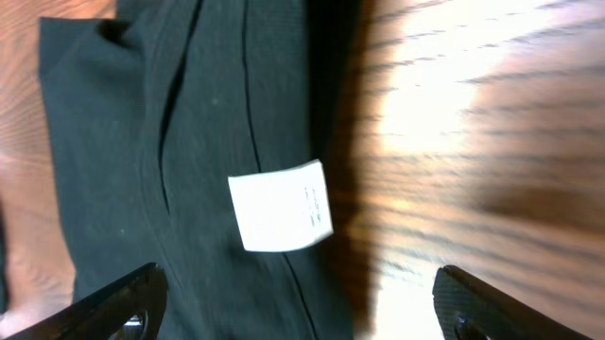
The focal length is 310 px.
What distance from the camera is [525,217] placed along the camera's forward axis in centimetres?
10.7

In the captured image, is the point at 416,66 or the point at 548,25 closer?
the point at 548,25

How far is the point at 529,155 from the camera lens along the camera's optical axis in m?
0.103

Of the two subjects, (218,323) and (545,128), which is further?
(218,323)

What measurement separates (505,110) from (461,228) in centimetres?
4.6

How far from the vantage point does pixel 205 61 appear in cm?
11.1

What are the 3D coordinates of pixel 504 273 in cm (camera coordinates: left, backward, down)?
(-7.7, -11.4, 3.9)

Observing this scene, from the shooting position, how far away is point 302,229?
10.4cm

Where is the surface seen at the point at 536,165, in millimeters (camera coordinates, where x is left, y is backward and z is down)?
(-80, -102, -1)

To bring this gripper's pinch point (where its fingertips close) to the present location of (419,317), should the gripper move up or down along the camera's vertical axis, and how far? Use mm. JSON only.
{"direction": "down", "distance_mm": 32}

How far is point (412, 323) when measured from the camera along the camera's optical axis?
0.453 feet

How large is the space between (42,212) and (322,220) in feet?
1.327

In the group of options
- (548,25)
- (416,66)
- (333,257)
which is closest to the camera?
(548,25)

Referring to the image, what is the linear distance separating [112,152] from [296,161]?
4.45 inches

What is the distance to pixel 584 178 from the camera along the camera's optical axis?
0.096m

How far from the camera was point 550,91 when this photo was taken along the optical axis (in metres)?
0.096

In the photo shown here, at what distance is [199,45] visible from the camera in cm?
11.2

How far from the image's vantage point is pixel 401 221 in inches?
5.17

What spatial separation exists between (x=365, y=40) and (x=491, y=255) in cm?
9.7

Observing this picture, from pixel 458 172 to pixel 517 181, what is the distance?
0.019 metres

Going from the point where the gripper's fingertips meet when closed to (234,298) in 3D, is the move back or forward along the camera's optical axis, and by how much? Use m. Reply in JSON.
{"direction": "forward", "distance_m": 0.033}

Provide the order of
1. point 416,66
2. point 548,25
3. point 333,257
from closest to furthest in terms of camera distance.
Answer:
point 548,25
point 416,66
point 333,257

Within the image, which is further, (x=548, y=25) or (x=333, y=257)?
(x=333, y=257)

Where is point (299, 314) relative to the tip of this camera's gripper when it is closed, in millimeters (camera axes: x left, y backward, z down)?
(0, -31, 25)

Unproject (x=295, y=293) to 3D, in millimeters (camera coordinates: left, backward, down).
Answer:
(2, -123, 50)

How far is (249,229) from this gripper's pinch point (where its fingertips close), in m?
0.027

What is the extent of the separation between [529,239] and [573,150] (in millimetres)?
33
